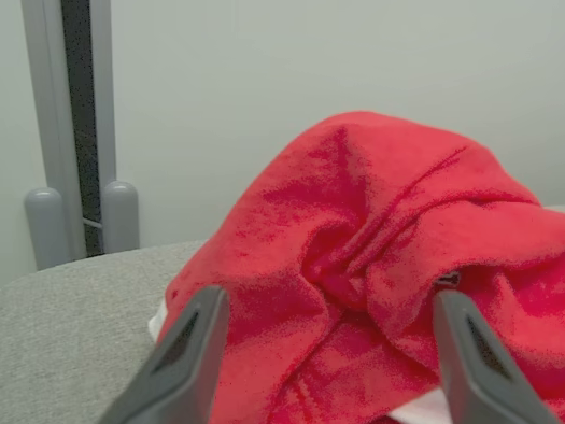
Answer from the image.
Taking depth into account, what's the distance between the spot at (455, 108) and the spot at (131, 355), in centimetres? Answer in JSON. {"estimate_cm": 59.6}
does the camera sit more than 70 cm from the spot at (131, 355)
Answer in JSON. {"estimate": false}
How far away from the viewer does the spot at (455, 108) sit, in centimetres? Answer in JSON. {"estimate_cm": 73.5}
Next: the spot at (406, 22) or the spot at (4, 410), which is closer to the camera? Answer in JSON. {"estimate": "spot at (4, 410)"}
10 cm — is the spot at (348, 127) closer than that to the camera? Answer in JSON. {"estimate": false}
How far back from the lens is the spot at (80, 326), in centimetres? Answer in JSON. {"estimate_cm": 31.0}
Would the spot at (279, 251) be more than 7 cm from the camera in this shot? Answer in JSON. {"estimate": true}
